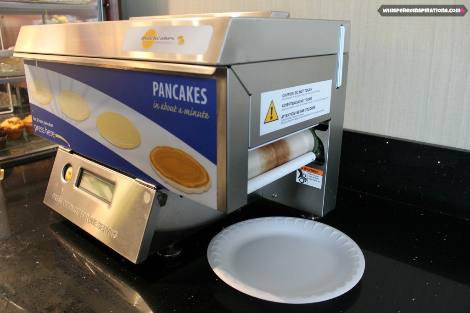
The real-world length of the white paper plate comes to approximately twenty-six centimetres.
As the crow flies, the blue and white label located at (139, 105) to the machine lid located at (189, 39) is fifteen centimetres.
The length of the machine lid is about forty-eight centimetres.
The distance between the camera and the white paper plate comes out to ninety-seven centimetres.
